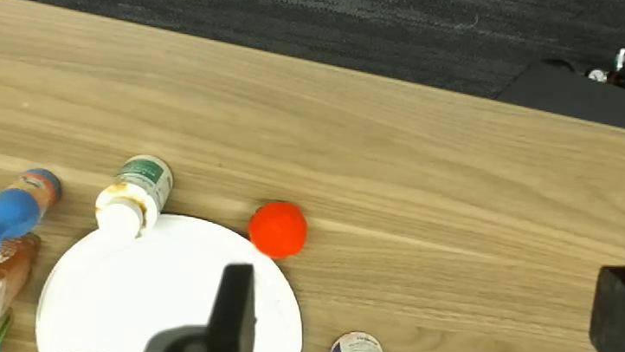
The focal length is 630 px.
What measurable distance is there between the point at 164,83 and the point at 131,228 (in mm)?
127

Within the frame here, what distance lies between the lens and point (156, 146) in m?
0.503

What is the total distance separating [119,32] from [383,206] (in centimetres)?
24.7

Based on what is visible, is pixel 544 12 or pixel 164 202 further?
pixel 544 12

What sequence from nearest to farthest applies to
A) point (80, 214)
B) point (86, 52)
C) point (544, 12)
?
point (86, 52)
point (80, 214)
point (544, 12)

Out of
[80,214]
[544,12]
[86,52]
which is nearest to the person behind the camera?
[86,52]

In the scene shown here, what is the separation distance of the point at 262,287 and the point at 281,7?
3.113 ft

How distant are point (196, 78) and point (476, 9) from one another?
1.037 meters

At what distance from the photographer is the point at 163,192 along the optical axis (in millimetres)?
468

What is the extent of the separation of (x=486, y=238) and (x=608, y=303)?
0.396 m

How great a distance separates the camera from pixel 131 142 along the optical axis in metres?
0.500

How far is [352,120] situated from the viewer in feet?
1.657

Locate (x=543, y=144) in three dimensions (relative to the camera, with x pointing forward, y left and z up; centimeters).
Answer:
(51.6, -18.6, 2.5)

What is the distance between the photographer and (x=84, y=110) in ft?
1.609

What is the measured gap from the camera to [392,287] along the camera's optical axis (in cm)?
54.8

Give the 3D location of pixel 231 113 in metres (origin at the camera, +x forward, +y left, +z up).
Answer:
(0.499, 0.064, 0.049)

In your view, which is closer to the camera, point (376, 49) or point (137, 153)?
point (137, 153)

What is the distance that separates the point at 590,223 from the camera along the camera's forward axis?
0.539m

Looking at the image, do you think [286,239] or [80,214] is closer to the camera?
[286,239]

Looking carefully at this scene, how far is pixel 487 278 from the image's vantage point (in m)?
0.550

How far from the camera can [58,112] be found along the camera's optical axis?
0.489 m

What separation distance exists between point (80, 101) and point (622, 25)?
1.283 metres

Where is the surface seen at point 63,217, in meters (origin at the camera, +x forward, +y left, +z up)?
(0.513, 0.202, -0.034)
